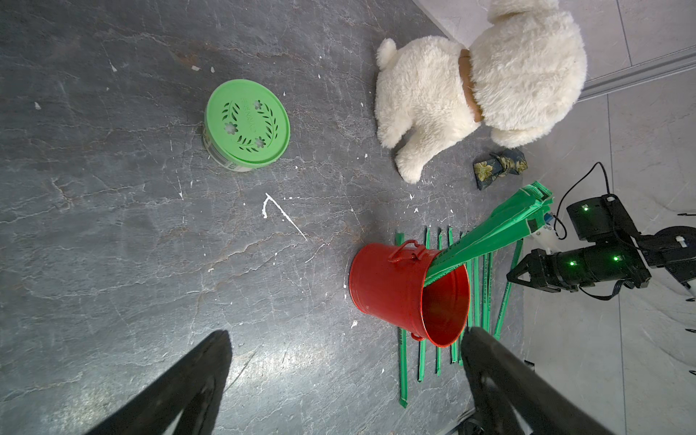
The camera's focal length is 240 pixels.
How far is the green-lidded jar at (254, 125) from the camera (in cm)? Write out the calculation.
True size ≈ 6.8 cm
Edge pixels: (203, 122), (290, 128)
Size in pixels = √((290 - 203)² + (128 - 122)²) = 87 px
Distance from the camera = focal length · true size / size in pixels = 240 · 6.8 / 87 = 18.8 cm
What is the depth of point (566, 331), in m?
0.670
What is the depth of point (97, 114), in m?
0.184
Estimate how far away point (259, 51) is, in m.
0.262
